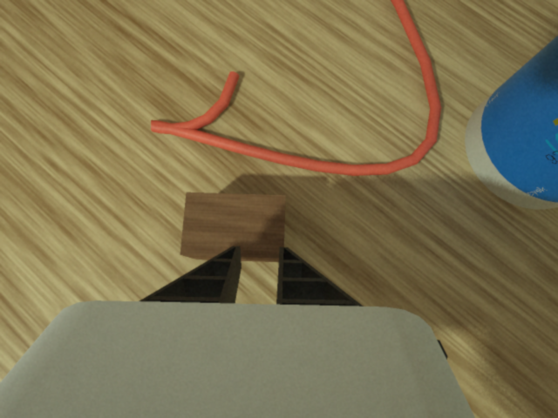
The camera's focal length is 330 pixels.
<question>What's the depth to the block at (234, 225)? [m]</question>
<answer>It's about 0.14 m away.</answer>
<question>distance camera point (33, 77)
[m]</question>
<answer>Around 0.19 m.</answer>
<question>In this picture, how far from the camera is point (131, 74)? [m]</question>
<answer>Its depth is about 0.19 m.</answer>
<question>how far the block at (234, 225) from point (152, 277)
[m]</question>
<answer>0.06 m</answer>
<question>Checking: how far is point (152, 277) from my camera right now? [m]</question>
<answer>It's roughly 0.17 m from the lens.</answer>
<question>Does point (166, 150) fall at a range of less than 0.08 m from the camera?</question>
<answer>no</answer>
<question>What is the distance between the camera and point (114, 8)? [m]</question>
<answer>Maybe 0.20 m.</answer>
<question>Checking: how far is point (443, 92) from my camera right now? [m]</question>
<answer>Somewhere near 0.19 m.</answer>
